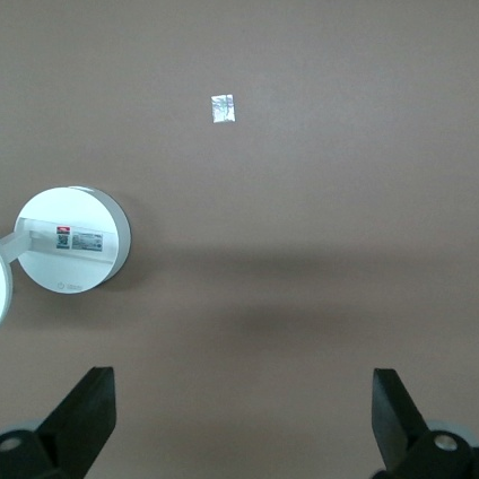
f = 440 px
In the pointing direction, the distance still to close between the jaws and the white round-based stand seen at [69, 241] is 0.31 m.
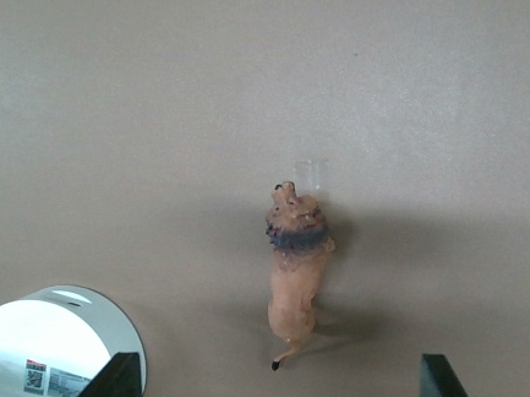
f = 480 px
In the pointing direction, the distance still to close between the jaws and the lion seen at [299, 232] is 0.08 m.
